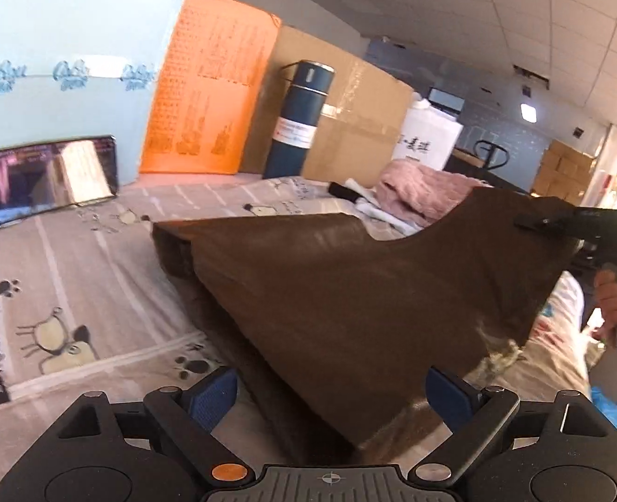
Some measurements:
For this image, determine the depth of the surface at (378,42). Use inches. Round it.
194
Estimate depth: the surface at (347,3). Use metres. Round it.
3.65
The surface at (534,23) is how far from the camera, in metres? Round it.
2.17
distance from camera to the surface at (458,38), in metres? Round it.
3.49
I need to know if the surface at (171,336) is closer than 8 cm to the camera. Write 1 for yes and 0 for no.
0
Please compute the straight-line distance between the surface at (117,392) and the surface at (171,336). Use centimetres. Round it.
5
